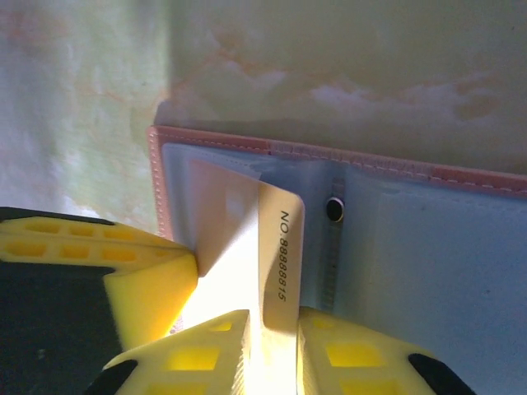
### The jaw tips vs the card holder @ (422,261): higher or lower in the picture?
lower

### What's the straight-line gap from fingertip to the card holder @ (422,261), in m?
0.04 m

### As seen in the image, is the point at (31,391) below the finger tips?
yes

